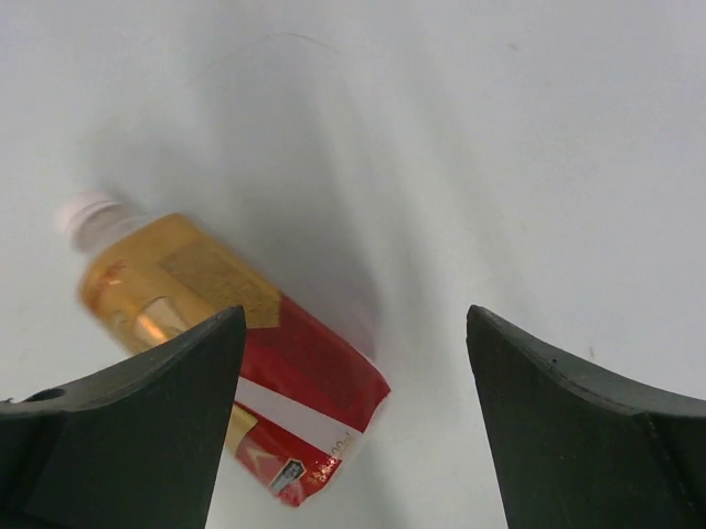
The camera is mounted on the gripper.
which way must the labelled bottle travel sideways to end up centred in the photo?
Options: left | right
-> right
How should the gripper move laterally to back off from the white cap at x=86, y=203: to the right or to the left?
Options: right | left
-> right
